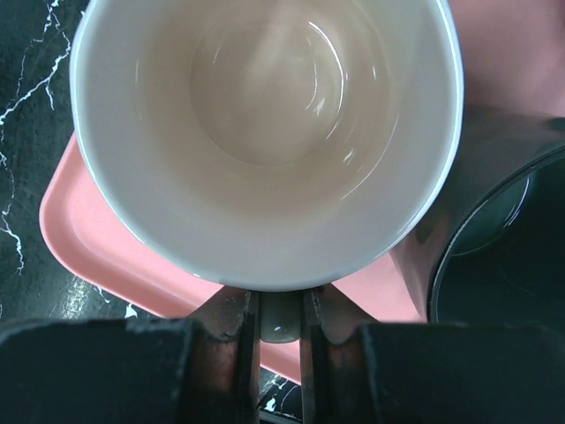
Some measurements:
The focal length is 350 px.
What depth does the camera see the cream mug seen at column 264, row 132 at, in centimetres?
15.5 centimetres.
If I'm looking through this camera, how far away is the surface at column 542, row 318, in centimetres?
13.8 centimetres.
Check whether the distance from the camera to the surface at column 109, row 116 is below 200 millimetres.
Yes.
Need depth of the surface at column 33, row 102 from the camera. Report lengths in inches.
6.3 inches.
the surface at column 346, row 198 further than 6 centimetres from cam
Yes.
